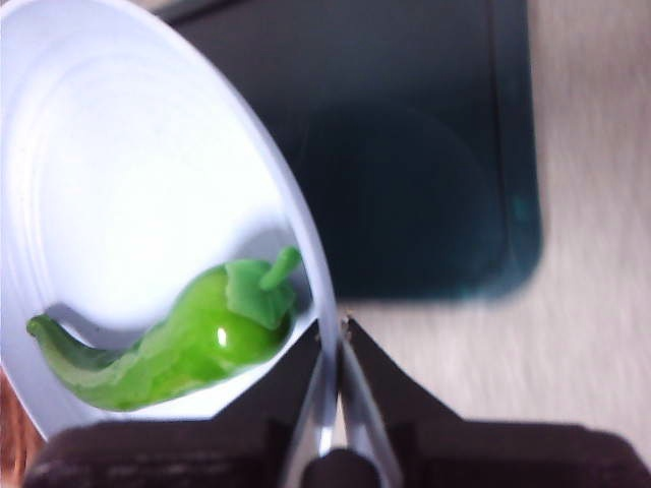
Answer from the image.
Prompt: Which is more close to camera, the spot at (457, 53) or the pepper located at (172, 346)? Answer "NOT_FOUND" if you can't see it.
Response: Pretty sure it's the pepper located at (172, 346).

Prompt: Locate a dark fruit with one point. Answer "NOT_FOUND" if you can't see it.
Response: NOT_FOUND

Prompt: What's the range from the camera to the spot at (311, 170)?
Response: I'd say 22.7 centimeters.

